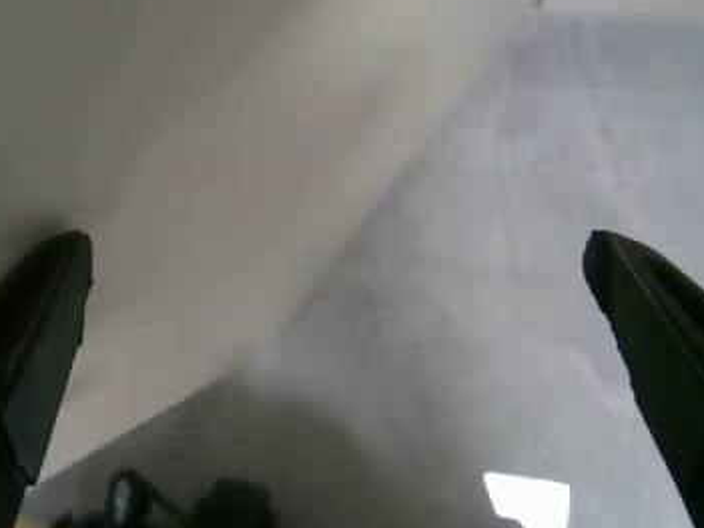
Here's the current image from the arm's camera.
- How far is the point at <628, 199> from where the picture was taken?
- ~70.9 centimeters
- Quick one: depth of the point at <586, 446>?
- ~70.4 centimeters
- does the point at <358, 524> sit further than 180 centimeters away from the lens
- No
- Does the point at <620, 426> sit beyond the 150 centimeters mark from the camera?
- No
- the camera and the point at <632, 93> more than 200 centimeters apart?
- No
